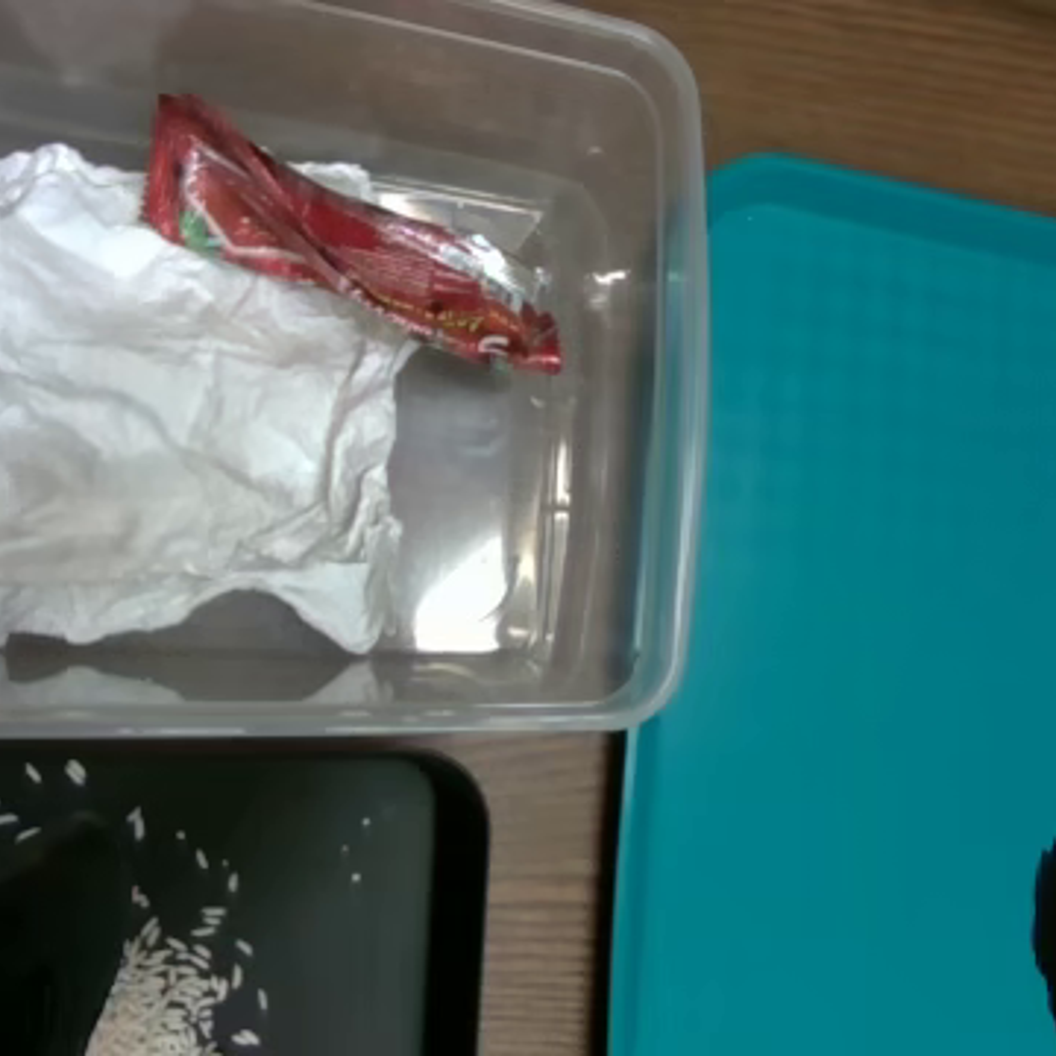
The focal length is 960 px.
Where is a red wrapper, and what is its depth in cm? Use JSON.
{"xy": [236, 203], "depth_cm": 28.3}
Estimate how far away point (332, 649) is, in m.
0.307
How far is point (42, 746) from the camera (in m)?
0.288
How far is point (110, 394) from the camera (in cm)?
26.9
